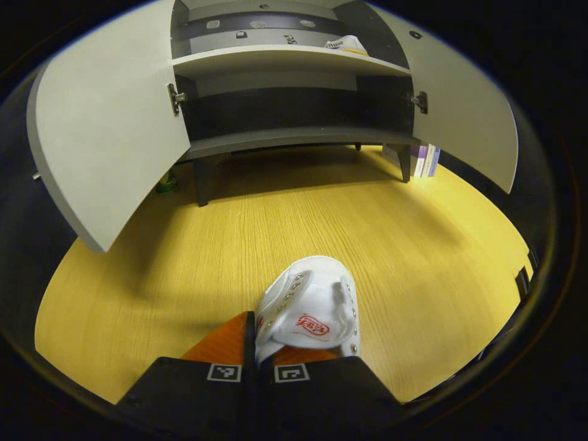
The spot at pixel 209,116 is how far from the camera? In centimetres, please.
43.4
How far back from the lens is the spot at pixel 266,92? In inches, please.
17.0
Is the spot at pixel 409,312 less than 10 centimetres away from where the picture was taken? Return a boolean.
false
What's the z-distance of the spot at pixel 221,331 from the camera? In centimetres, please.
10.3
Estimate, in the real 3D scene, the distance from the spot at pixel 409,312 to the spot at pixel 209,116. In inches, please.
24.9
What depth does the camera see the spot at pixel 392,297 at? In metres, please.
0.196
